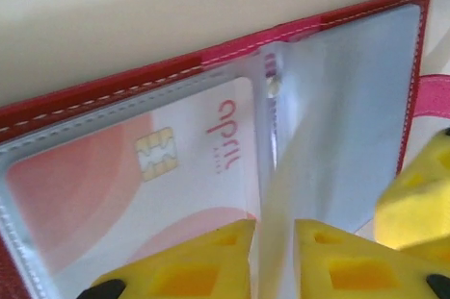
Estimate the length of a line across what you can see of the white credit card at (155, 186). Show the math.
Physical span ≈ 5.6 cm
Edge pixels: (31, 237), (256, 145)
Span in the image = sqrt((256 - 31)^2 + (237 - 145)^2) = 243 px
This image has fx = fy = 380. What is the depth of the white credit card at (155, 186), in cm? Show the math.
Depth = focal length * physical span / span in the image = 380 * 5.6 / 243 = 8.8 cm
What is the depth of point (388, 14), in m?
0.128
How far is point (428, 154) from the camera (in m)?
0.115
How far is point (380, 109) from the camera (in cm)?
14.5
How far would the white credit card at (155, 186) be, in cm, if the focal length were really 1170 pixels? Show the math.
Depth = focal length * physical span / span in the image = 1170 * 5.6 / 243 = 27.0 cm
